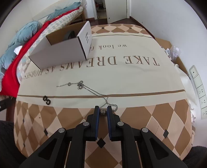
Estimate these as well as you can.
Tell me how far into the scene the silver bead @ (103,112) sits, measured from the camera. Use centimeters. A rough figure will do. Just the number.
Answer: 13
Relative to the camera, is point (141,117) nearer than point (112,64)? Write 1 for yes and 0 for no.
Answer: 1
Is point (52,61) farther from the camera than point (159,116)? Write 1 for yes and 0 for no.
Answer: 1
Depth ordering question: point (168,92) in front of point (127,133) relative to the camera? Write 1 for yes and 0 for no.
Answer: 0
Depth to point (128,131), please. Use centimeters. A rough figure will do. Just the number.
Answer: 7
Please give distance of the silver bead @ (103,112) from point (168,92). Use centimeters. A rough figure will do. Just the number.
Answer: 15
Next, the distance between point (112,64) and point (159,116). Use centimeters. A rough figure will do. Just the number.
Answer: 15
